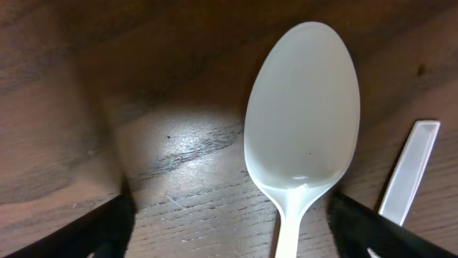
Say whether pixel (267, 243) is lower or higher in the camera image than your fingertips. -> Pixel (267, 243) is lower in the camera image.
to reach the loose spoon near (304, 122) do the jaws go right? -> Yes
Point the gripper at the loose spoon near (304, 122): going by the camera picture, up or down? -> Camera frame says up.
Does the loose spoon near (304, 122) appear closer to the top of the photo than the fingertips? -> Yes.
